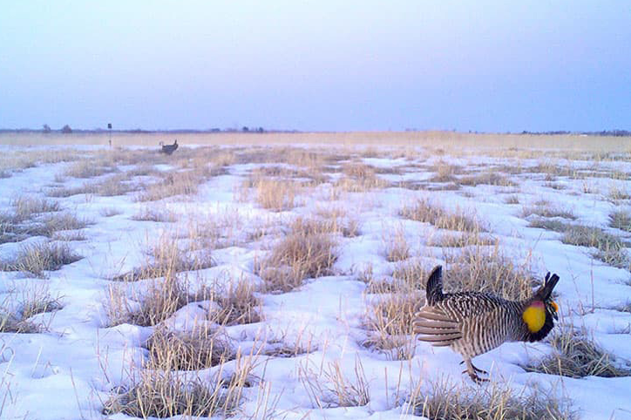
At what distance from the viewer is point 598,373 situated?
282 cm

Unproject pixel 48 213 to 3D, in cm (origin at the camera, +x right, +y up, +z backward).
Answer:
(-452, -7, -714)

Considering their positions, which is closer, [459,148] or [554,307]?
[554,307]

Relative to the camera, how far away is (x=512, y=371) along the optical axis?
285 cm

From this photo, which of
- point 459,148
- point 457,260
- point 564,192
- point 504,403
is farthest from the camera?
point 459,148

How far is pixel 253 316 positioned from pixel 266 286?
73 cm

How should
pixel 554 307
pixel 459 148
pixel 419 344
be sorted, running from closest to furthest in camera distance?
pixel 554 307 < pixel 419 344 < pixel 459 148

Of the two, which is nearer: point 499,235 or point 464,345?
point 464,345

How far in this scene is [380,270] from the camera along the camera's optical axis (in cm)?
477

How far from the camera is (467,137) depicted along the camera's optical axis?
3611cm

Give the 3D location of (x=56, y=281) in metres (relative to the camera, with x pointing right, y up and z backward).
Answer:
(-2.58, -0.72, -4.21)

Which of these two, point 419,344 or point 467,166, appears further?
point 467,166

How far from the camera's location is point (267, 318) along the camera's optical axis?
3.59m

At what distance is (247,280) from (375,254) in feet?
6.41

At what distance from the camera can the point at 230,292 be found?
3.85m

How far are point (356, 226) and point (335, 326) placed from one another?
10.5ft

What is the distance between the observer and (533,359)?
3.00m

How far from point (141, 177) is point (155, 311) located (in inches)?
399

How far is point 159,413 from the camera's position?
2252 millimetres

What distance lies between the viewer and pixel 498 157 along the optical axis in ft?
58.5

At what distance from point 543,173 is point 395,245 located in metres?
9.39

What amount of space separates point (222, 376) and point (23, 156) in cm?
1724

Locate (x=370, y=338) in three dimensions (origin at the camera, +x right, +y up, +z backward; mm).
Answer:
(418, -971, -3196)
